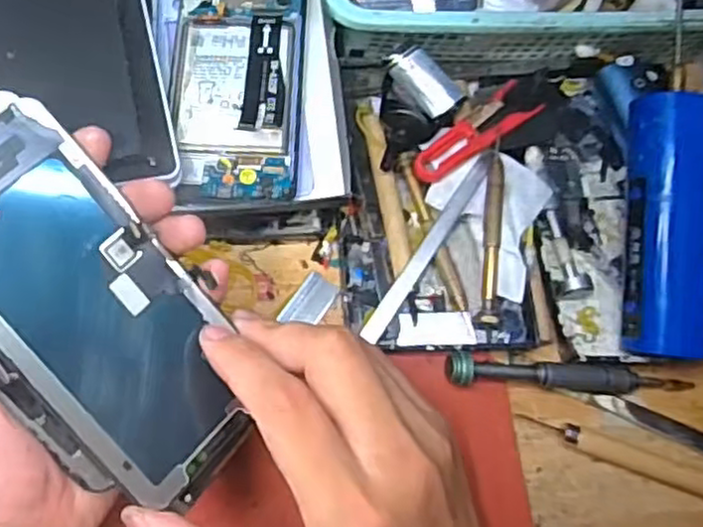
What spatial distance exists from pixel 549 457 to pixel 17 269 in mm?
276

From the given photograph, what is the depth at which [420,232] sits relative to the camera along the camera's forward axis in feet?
1.327

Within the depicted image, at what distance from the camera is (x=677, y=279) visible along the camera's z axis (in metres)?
0.385

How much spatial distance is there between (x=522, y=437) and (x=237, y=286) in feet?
0.536

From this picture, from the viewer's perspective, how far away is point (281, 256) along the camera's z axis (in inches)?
15.63

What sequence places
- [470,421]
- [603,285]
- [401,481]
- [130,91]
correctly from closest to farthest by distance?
[401,481] → [130,91] → [470,421] → [603,285]

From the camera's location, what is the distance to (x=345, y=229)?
15.81 inches

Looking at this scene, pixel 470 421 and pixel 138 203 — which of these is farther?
pixel 470 421

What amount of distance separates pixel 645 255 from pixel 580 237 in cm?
4.3

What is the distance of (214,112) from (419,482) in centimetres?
20.7

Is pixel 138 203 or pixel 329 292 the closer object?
pixel 138 203

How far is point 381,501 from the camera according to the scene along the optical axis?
9.48 inches

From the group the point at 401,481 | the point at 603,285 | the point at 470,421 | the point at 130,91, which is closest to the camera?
the point at 401,481

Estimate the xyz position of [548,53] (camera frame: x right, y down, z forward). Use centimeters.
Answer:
(11.3, -12.6, 43.7)

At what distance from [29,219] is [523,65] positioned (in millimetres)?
314

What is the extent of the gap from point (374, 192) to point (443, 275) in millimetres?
59

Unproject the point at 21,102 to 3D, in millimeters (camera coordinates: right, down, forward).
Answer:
(-126, -61, 249)

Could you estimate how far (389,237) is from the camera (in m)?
0.399

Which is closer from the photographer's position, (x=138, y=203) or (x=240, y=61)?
(x=138, y=203)

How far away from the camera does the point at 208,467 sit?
27.6 centimetres

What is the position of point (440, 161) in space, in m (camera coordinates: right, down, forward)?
(0.048, -0.059, 0.414)

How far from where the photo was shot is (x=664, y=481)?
1.257 ft

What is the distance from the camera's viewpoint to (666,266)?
1.265 feet
